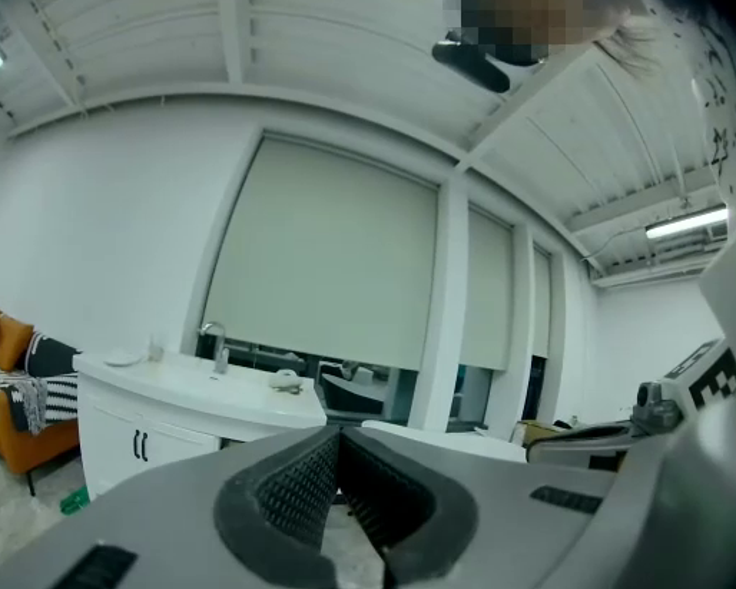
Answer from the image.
(1) Which is nearer to us in this shot, the spot at (421, 261) or the spot at (166, 400)?
Solution: The spot at (166, 400).
(2) By what amount is the spot at (262, 159) deeper than the spot at (165, 250)?
Solution: 47.2cm.
(3) ok so the spot at (298, 298) and the tap at (221, 364), which one is further away from the camera in this shot
Solution: The spot at (298, 298).
(4) How far is the spot at (315, 149) from me, looking through this camera?
Solution: 154.5cm.
